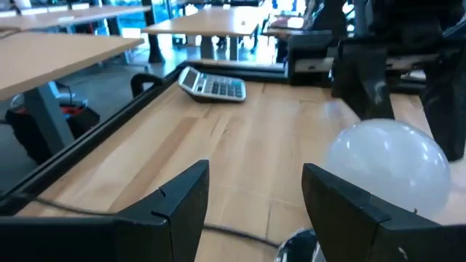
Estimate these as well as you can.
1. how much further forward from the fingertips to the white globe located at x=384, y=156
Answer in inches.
1.1
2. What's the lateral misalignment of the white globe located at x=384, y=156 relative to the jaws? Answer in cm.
right 7.7
